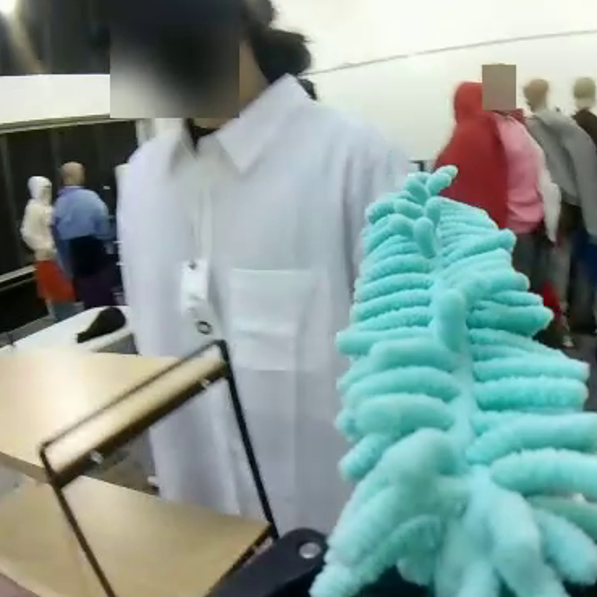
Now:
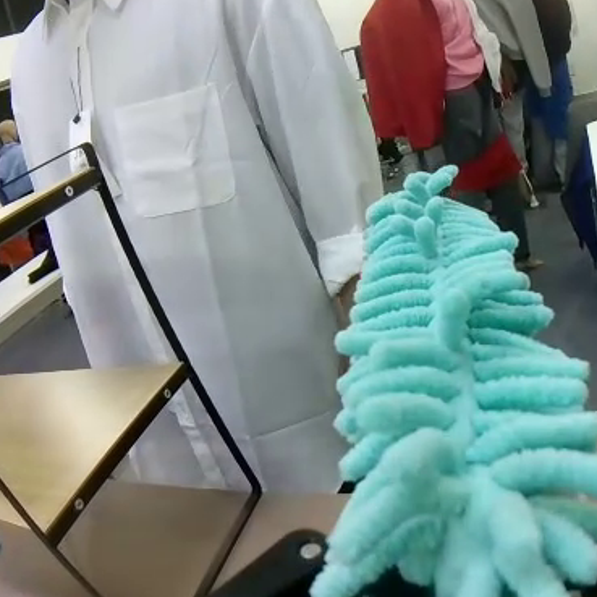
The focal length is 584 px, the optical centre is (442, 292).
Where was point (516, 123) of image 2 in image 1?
[563, 263]
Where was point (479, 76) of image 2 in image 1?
[536, 224]
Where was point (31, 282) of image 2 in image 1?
[77, 341]
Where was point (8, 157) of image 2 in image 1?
[68, 199]
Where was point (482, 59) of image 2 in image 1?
[542, 208]
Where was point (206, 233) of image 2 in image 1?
[297, 395]
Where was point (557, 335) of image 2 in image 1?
hidden
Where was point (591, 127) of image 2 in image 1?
out of view
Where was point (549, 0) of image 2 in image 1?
out of view
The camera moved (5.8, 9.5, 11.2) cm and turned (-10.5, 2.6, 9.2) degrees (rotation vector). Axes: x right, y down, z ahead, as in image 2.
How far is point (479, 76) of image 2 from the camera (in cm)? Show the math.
Same point in image 1: (536, 224)
Lens distortion: too large to triangulate
Depth by eye: about 220.0 cm
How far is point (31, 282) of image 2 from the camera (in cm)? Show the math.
Same point in image 1: (77, 341)
Lens distortion: too large to triangulate
Depth by eye: about 173.1 cm
